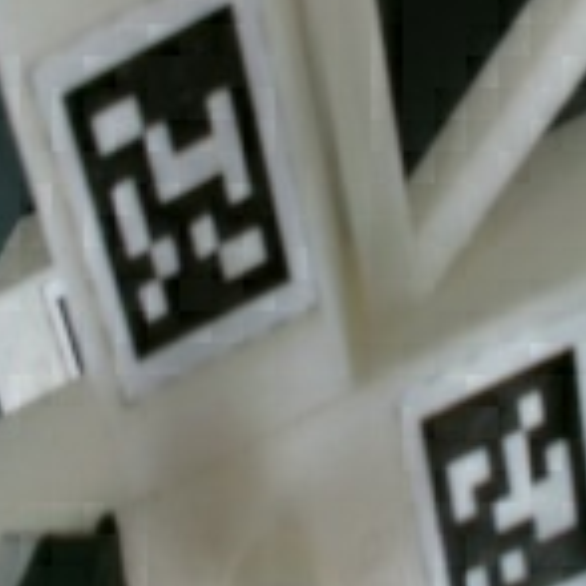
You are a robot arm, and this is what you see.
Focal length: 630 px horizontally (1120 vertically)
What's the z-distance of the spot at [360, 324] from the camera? 8.8 cm
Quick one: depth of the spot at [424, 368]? 8.4 cm
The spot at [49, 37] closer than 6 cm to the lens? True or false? false
